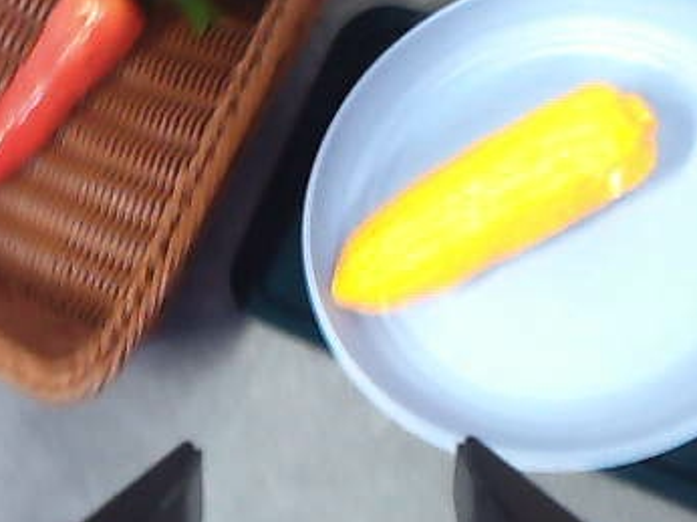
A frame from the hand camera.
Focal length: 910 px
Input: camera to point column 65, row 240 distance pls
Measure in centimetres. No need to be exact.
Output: about 44 centimetres
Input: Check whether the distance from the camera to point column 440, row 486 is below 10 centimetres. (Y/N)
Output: N
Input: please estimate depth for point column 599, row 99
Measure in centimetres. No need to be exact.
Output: about 33 centimetres
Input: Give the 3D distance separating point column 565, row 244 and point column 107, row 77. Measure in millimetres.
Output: about 246 millimetres
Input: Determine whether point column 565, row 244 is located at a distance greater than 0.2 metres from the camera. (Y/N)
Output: Y
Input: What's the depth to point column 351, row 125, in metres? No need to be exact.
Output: about 0.39 metres
